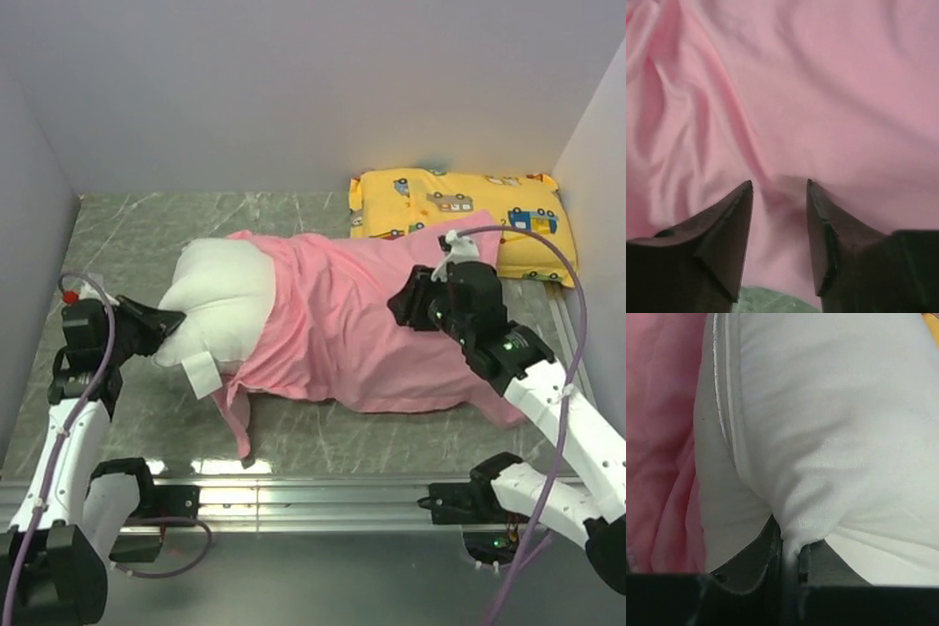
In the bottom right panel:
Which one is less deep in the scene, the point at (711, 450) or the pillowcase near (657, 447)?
The point at (711, 450)
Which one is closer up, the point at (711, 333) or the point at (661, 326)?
The point at (711, 333)
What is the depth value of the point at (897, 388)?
6.0 in
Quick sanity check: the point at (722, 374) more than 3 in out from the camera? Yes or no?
Yes
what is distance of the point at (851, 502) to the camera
4.7 in
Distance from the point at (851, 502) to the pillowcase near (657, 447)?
7.2 in
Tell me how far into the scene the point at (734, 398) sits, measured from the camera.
5.5 in
